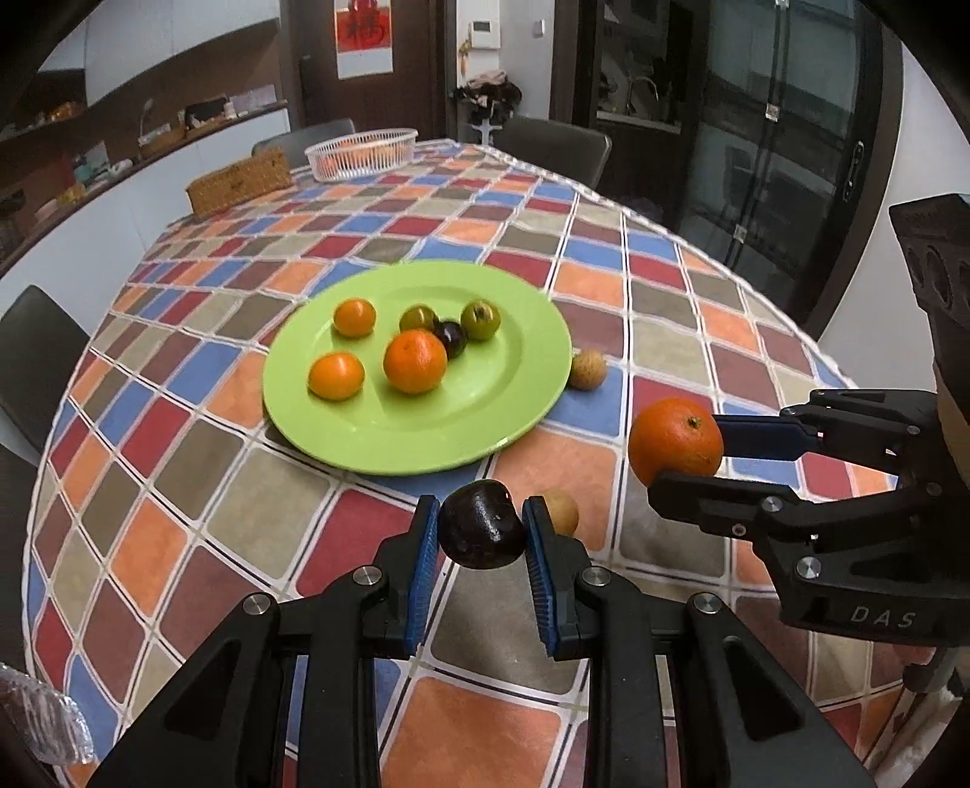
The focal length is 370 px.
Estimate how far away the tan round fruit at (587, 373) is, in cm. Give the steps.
Actual span ≈ 2.7 cm
Opposite edges: (584, 390), (593, 350)
Span in the image = √((593 − 584)² + (390 − 350)²) = 41 px
Distance from the camera = focal length × actual span ÷ span in the image = 370 × 2.7 ÷ 41 = 24.4 cm
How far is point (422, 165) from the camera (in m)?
0.69
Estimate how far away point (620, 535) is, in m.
0.18
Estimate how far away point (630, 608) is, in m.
0.07
